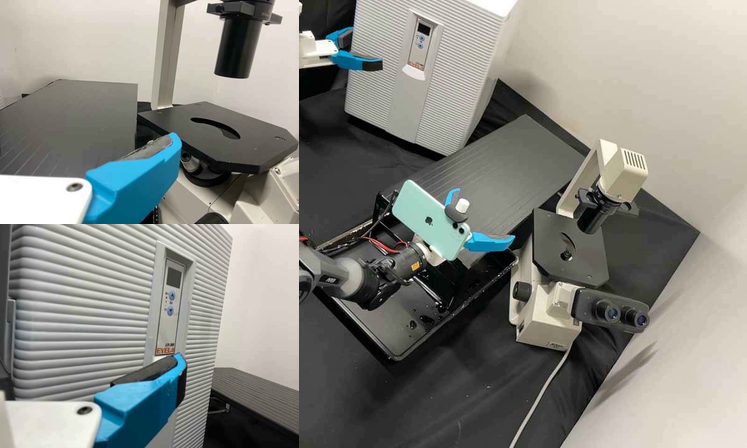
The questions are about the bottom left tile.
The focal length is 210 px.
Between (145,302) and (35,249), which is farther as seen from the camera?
(145,302)

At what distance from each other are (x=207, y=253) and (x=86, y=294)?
203mm

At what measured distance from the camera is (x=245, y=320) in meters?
0.808

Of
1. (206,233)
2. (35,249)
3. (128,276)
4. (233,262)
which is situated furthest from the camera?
(233,262)

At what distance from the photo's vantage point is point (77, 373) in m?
0.183

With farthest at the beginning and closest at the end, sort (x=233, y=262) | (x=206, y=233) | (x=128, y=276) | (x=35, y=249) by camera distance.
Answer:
1. (x=233, y=262)
2. (x=206, y=233)
3. (x=128, y=276)
4. (x=35, y=249)

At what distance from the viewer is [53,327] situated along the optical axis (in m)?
0.164

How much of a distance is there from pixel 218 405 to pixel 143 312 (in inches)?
22.64

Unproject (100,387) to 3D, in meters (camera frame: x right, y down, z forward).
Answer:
(-0.045, 0.051, 0.202)

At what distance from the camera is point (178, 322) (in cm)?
27.7

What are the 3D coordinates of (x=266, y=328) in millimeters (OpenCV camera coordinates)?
(444, -22, 793)

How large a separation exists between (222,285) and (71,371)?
0.281 m

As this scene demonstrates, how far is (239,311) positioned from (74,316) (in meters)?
0.745

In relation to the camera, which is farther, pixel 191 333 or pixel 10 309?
pixel 191 333

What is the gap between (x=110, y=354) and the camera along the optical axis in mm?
205

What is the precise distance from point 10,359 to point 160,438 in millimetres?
213

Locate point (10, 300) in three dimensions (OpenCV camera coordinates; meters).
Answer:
(-0.104, -0.026, 0.160)

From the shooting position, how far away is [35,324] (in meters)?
0.156

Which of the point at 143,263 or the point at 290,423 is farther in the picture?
the point at 290,423

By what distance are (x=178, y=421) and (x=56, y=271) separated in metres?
0.259

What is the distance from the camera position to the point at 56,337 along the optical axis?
166 millimetres

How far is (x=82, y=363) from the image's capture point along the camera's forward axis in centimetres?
18.6

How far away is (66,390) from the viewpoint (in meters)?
0.179
